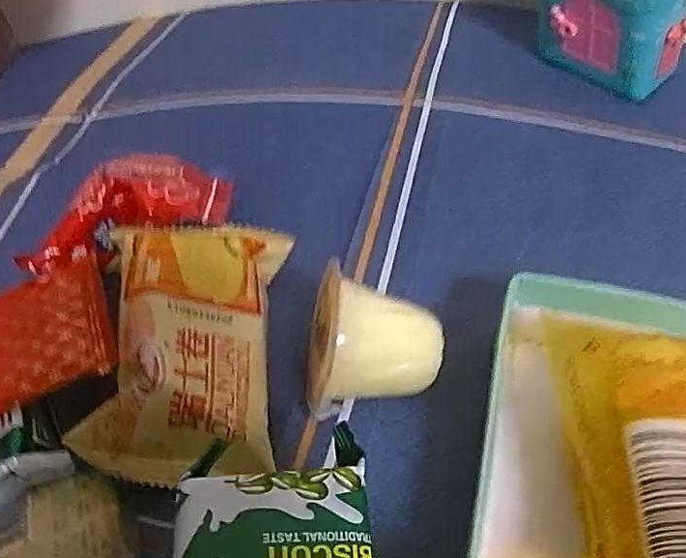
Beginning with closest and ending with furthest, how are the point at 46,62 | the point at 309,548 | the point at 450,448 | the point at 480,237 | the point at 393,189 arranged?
the point at 309,548 < the point at 450,448 < the point at 480,237 < the point at 393,189 < the point at 46,62

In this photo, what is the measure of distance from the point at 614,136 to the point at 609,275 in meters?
0.100

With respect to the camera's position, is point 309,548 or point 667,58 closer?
point 309,548

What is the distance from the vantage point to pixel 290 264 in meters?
0.231

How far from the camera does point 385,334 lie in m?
0.173

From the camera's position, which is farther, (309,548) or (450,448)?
(450,448)

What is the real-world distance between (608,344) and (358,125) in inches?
6.97

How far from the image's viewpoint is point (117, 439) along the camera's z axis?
0.159 meters

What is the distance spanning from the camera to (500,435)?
0.173m

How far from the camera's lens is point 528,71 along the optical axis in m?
0.318

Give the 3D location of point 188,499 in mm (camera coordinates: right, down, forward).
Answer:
(-29, 41, 104)

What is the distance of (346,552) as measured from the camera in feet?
0.330

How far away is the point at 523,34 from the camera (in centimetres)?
35.3

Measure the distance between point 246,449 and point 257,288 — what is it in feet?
0.191

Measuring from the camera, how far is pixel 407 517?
163mm

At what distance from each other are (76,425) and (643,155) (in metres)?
0.271

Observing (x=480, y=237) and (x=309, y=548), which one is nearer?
(x=309, y=548)

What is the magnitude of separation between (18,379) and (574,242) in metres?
0.209

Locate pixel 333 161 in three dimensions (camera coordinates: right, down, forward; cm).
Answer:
(-0.3, -5.4, 26.9)

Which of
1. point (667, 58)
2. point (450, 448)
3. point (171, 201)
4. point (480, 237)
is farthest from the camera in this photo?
point (667, 58)

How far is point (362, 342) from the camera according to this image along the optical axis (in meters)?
0.169

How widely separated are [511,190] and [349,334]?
0.119 m

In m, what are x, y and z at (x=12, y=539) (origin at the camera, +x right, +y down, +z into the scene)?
(-0.100, 0.074, 0.146)
